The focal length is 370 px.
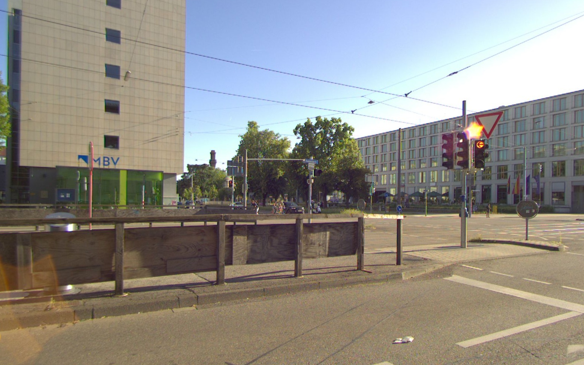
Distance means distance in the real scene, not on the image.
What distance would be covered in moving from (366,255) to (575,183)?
281 ft

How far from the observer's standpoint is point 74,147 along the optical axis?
3457 cm

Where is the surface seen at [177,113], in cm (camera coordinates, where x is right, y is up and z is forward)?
(-1207, 696, 3932)

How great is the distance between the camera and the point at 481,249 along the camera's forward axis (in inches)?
412

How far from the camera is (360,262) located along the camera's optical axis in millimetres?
7453

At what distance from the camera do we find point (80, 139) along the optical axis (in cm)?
3484

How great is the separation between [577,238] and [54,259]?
1688cm

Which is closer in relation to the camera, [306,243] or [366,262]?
[306,243]

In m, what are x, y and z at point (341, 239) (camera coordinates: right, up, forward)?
(0.95, -1.04, 7.00)

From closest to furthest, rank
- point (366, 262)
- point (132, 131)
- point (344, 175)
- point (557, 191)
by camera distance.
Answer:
point (366, 262) → point (132, 131) → point (344, 175) → point (557, 191)

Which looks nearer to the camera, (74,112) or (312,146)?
(74,112)

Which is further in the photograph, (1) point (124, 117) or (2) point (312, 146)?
(2) point (312, 146)

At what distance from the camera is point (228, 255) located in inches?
230

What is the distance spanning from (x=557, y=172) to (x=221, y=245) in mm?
87553

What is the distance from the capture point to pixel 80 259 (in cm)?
483

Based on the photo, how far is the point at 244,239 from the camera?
6.02 m

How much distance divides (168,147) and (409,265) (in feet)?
115

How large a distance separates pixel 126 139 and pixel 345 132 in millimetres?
39798

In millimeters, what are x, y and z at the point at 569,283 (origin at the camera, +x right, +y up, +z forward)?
(5122, -1796, 6667)

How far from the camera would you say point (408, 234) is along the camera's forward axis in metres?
15.5

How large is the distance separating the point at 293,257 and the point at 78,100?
117 ft

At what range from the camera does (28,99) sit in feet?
108

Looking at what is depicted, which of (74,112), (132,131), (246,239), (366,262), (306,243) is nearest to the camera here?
(246,239)
